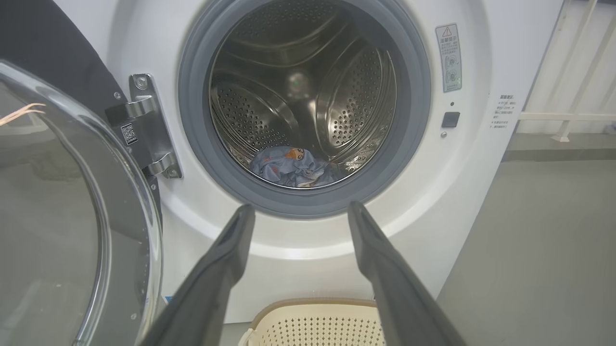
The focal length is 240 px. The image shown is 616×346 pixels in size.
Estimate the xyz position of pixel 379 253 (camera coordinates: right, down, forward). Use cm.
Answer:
(2.1, 2.5, 6.7)

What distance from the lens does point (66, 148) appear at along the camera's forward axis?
0.551 feet

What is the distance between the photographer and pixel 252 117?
0.601 metres

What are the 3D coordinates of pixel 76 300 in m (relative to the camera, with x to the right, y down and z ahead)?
(-0.202, 0.116, 0.192)

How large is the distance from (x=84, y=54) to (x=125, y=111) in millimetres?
62

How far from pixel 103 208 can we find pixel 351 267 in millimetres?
375

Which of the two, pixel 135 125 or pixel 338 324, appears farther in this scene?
pixel 338 324

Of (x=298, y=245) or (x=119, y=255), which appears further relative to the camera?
(x=298, y=245)

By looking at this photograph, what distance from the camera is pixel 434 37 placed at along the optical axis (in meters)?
0.264

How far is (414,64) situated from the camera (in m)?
0.276

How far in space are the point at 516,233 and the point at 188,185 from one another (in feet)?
3.141

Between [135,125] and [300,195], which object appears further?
[300,195]

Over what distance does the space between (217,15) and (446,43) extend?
26.0 cm

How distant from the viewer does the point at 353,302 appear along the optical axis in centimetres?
41.9

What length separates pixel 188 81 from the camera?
0.888ft

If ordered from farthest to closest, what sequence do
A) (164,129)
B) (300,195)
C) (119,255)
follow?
1. (300,195)
2. (164,129)
3. (119,255)

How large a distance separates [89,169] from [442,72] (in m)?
0.379

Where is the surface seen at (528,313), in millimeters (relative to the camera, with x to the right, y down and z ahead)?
(507, 334, 502)

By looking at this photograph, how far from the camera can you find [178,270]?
0.403m

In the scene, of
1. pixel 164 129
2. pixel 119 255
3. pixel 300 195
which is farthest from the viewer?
pixel 300 195

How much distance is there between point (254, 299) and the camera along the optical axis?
1.490 ft

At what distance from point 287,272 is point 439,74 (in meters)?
0.392

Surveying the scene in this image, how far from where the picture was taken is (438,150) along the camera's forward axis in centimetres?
33.9
